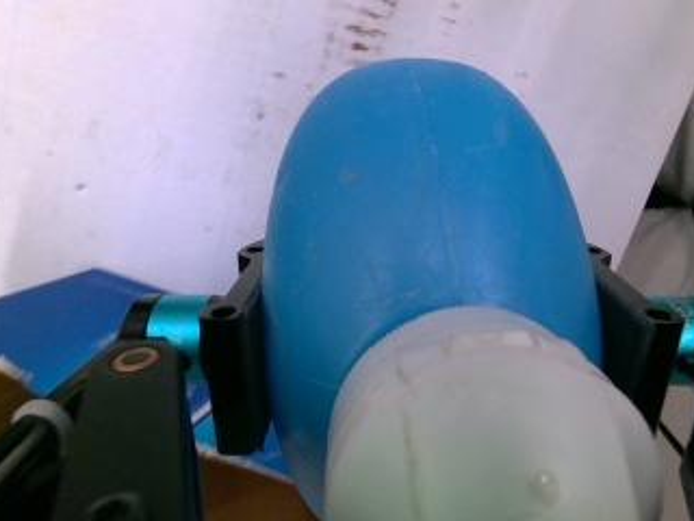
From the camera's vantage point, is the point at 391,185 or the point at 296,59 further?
the point at 296,59

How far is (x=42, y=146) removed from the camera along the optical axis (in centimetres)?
36.5

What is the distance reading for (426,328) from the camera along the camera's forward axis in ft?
0.213

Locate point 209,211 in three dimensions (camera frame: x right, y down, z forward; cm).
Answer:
(-10.4, -3.7, 36.5)

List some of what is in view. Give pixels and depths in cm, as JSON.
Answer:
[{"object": "white cap", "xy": [493, 433], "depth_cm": 5.0}, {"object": "bottle", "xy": [421, 229], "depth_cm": 7.7}]

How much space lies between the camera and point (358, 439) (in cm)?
5.5

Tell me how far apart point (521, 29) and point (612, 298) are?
301 mm

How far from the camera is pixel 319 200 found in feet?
0.277

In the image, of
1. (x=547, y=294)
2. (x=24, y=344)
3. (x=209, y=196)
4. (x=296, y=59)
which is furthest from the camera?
(x=209, y=196)

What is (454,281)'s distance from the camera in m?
0.074

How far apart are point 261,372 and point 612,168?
0.338 meters

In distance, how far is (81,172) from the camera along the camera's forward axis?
0.366 metres

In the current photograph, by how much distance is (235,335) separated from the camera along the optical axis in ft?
0.270

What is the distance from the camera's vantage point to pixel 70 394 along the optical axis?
2.91 inches

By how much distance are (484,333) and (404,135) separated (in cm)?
4.1

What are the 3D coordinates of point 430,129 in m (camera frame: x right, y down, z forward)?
(0.015, -0.024, 0.085)

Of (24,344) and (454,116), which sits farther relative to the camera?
(24,344)
